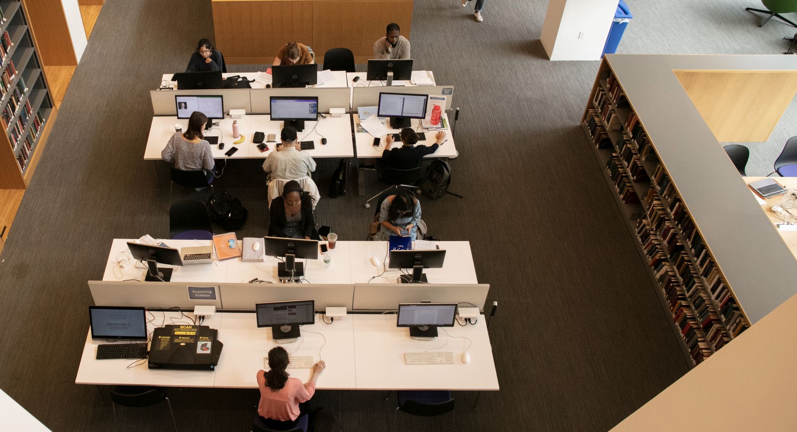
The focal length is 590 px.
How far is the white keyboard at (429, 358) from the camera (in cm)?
416.0
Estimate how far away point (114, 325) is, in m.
4.02
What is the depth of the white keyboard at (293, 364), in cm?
408.2
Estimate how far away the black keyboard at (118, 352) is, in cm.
402.3
